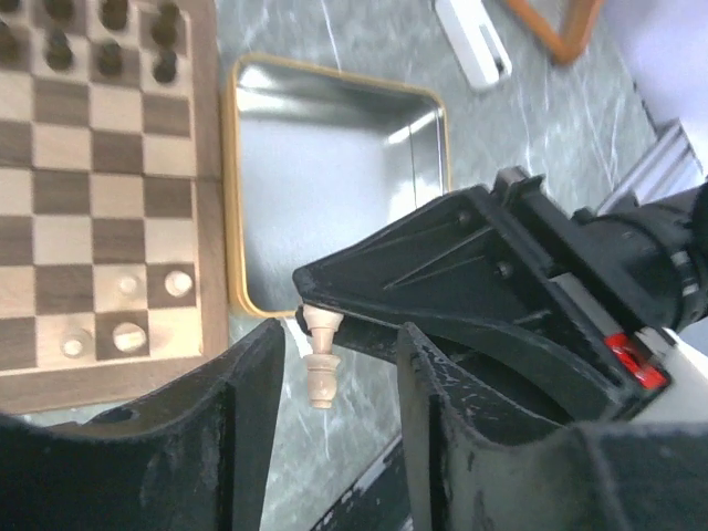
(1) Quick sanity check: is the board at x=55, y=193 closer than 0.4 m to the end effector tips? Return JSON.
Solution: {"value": true}
